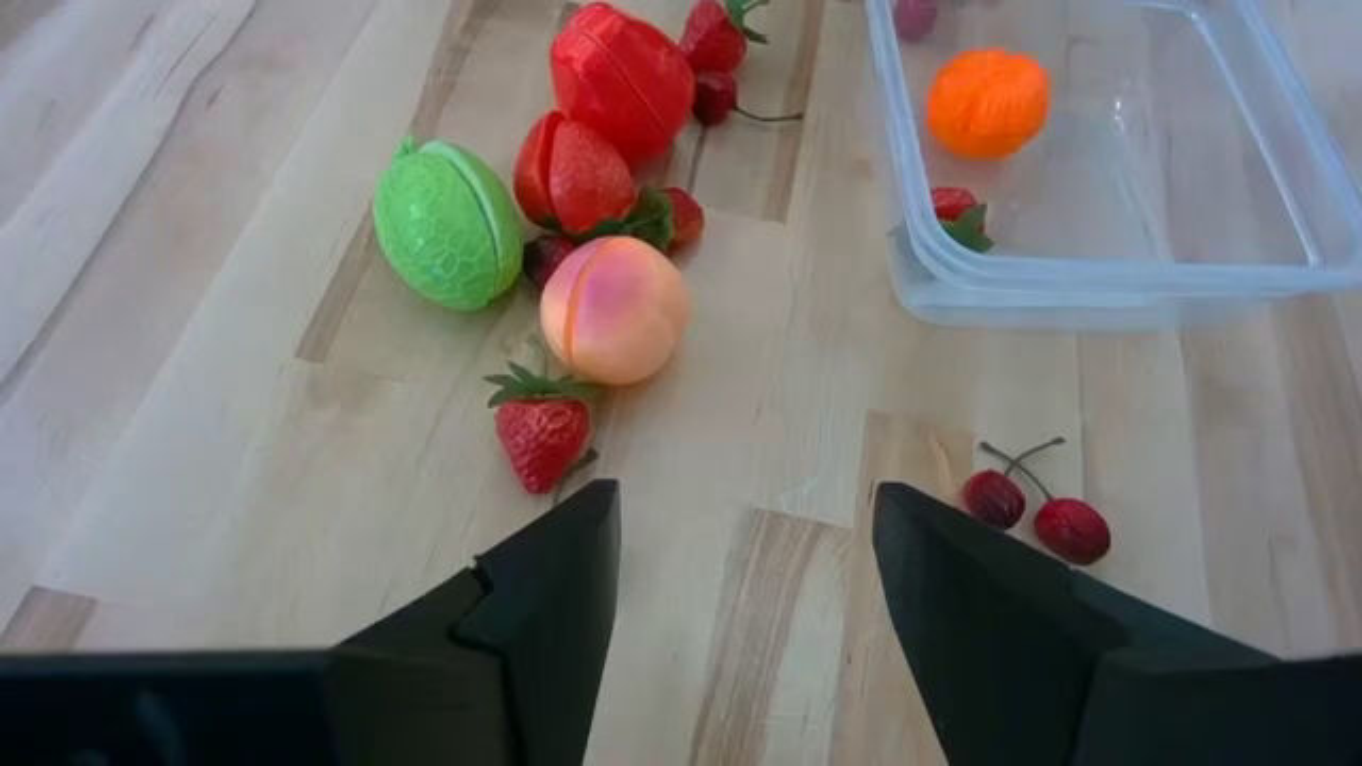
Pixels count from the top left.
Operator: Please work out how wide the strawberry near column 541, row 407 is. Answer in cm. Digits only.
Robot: 3.1
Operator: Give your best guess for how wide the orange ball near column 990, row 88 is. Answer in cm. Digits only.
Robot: 4.9
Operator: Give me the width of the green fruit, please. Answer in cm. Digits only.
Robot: 6.0
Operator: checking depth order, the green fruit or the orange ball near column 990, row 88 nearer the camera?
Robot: green fruit
